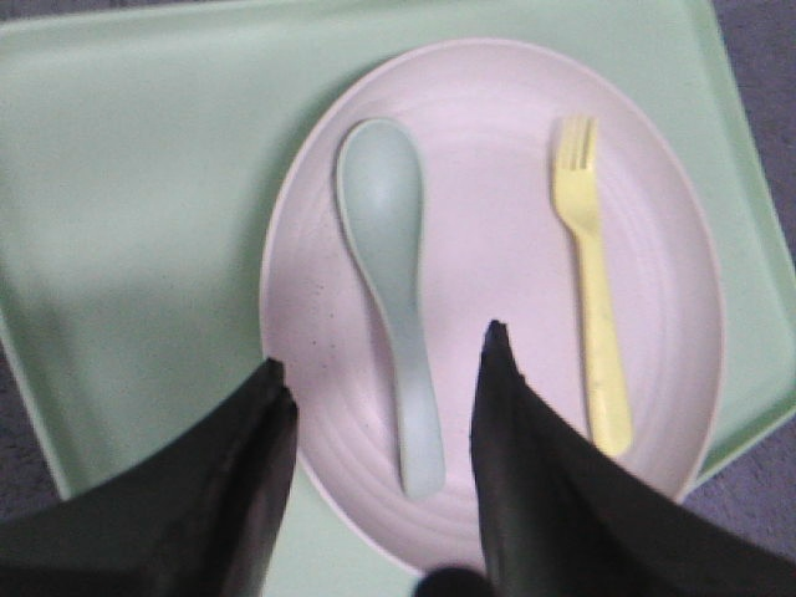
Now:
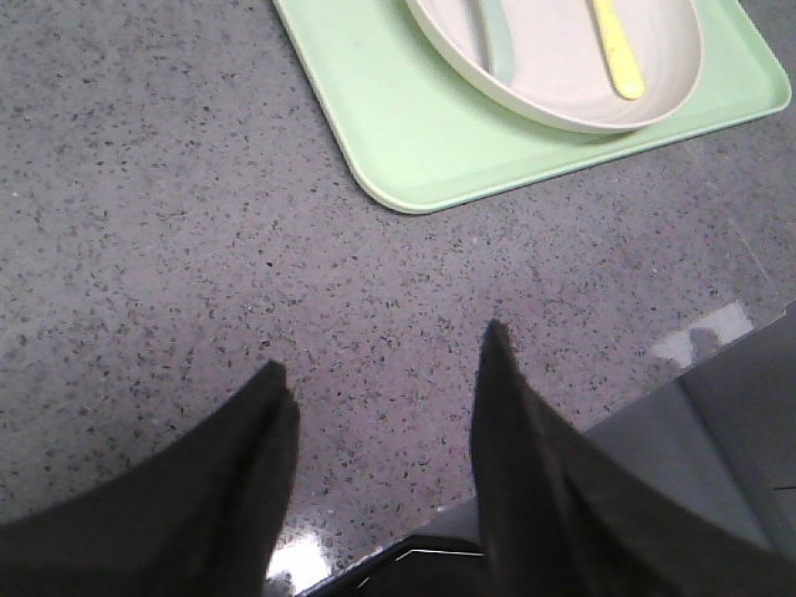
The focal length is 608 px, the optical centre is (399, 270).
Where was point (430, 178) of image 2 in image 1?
out of view
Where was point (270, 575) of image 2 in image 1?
out of view
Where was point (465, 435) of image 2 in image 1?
out of view
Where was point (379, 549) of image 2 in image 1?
out of view
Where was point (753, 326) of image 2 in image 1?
out of view
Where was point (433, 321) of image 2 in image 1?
out of view
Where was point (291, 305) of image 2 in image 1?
out of view
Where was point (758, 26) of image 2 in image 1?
out of view
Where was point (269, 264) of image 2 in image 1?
out of view
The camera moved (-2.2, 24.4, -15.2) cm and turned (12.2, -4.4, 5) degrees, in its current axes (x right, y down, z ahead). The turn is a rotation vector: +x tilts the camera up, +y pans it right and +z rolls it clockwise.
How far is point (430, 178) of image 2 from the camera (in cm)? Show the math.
In image 1: out of view, so can't triangulate
Estimated depth ~ 32.9 cm
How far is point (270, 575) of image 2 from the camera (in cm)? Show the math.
In image 1: out of view, so can't triangulate
Estimated depth ~ 23.2 cm
